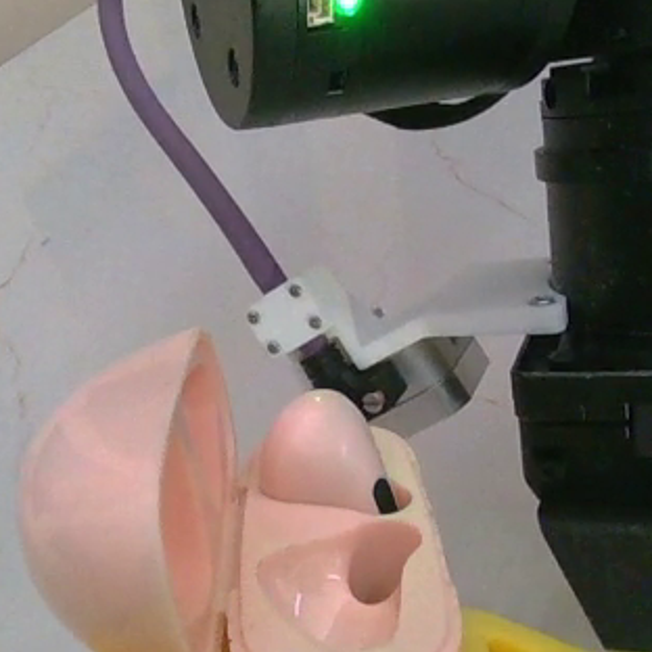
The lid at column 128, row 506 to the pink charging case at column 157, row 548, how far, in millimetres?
4
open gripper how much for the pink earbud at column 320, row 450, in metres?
0.012
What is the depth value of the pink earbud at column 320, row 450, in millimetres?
85
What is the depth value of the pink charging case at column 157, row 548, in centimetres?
6.0
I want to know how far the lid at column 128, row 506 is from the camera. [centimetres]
6.1
